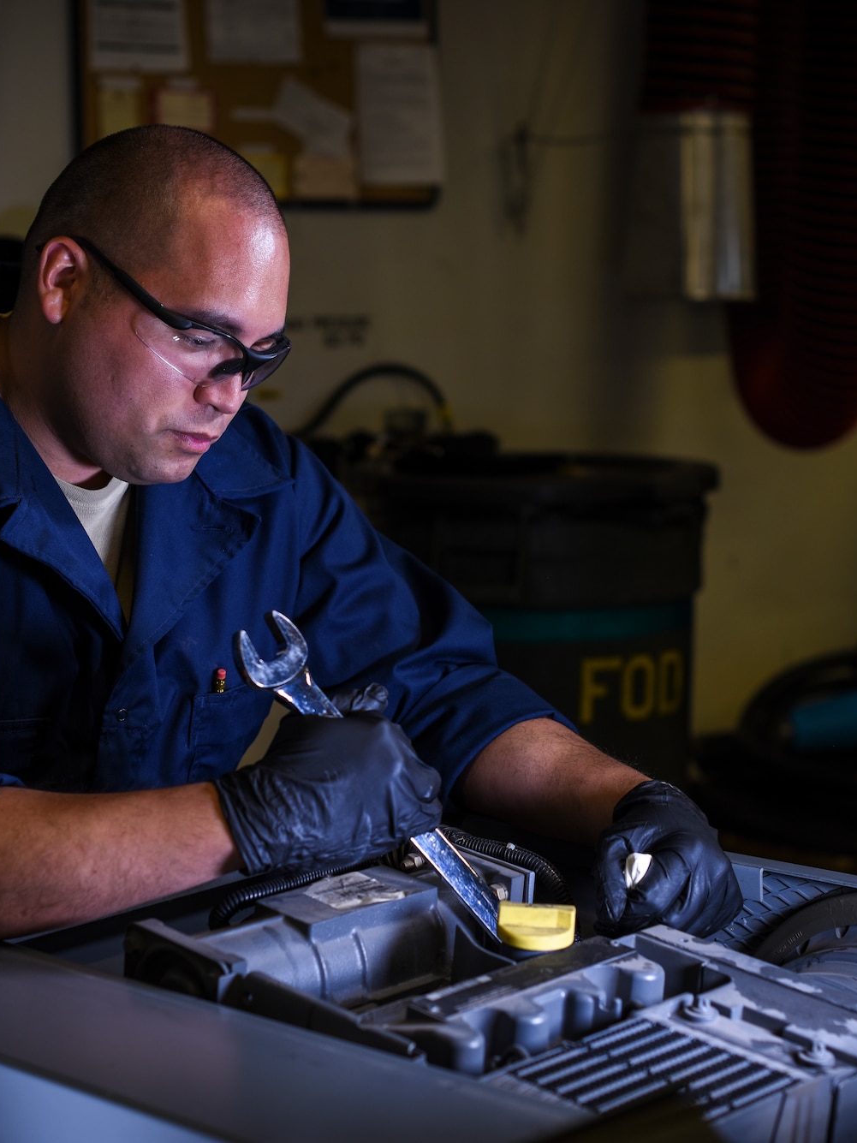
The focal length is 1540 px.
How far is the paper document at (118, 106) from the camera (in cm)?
290.6
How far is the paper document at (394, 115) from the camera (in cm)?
326.4
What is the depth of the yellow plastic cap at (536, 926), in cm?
97.2
